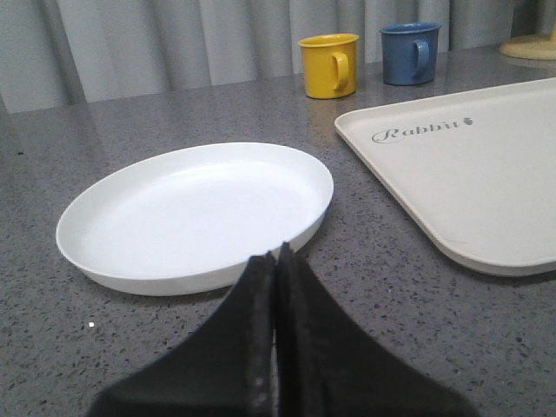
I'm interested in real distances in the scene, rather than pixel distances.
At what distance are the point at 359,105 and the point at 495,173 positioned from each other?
0.227 meters

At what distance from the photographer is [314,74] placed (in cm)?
54.9

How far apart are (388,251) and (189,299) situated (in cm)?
11.6

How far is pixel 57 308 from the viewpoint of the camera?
23.7cm

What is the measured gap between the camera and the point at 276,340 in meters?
0.108

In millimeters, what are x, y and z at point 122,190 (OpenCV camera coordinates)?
(-126, 1, 345)

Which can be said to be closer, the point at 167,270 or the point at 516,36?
the point at 167,270

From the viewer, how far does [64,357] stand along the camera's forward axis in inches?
8.02

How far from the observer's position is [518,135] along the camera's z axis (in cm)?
36.9

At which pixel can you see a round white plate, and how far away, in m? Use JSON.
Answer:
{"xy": [195, 213], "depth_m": 0.316}

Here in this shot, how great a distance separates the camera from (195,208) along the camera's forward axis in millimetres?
323

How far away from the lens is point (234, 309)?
0.087 m

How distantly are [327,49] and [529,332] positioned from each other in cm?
41.1

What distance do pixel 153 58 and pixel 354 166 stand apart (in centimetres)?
45.3

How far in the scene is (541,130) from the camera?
370 mm

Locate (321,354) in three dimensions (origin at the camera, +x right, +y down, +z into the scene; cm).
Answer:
(0.7, 2.7, 7.1)

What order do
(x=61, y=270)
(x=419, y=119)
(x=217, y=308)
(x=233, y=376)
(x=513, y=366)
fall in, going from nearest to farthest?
1. (x=233, y=376)
2. (x=217, y=308)
3. (x=513, y=366)
4. (x=61, y=270)
5. (x=419, y=119)

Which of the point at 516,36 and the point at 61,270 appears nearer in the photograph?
the point at 61,270
